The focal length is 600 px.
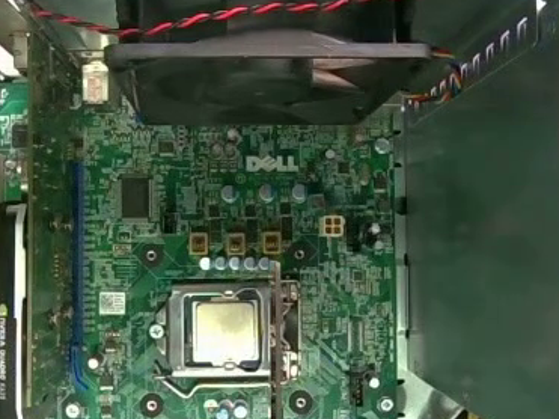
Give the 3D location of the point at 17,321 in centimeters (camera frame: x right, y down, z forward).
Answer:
(-10.1, 4.3, 22.2)

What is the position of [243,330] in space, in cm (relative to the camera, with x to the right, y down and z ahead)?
(-1.8, 6.0, 29.5)

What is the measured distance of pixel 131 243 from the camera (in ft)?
0.976

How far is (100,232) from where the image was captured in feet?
0.972

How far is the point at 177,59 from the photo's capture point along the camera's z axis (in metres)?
0.164

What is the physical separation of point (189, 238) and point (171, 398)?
0.081 meters

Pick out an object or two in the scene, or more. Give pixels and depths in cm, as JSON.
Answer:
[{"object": "processor seat", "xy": [228, 329], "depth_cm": 29.4}]

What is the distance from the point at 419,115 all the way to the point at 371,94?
0.089 meters

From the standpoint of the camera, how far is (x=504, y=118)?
0.695 ft

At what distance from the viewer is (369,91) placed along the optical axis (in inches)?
8.49

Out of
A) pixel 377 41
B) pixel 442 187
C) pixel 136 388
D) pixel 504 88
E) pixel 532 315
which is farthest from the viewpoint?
pixel 136 388

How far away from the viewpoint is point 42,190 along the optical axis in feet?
0.783

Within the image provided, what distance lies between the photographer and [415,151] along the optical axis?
30.8 cm

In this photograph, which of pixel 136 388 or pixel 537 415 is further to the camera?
pixel 136 388

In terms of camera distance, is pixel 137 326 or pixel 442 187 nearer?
pixel 442 187

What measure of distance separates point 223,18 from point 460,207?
13.7cm

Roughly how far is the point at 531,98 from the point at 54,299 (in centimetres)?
19.9

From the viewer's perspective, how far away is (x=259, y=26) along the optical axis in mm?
164
